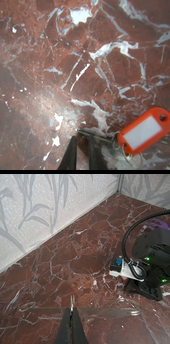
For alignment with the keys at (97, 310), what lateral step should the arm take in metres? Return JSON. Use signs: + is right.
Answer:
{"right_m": 0.098}
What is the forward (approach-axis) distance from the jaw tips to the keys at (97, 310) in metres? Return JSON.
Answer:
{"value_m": 0.168}
